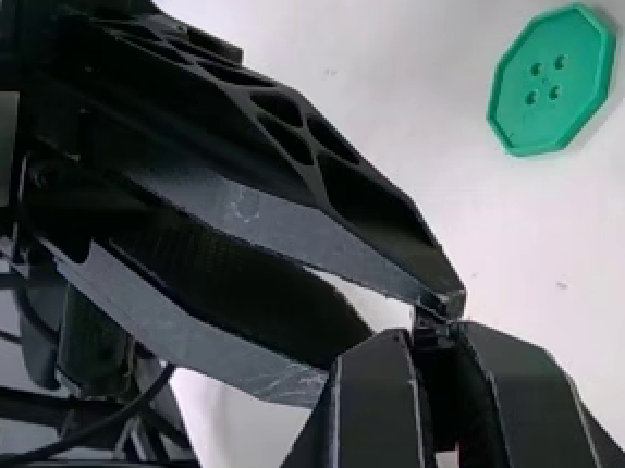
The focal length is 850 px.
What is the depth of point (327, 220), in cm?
10.6
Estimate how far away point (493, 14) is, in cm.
28.8
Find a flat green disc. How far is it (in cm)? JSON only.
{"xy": [549, 81], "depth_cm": 25.3}
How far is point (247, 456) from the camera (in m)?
0.343
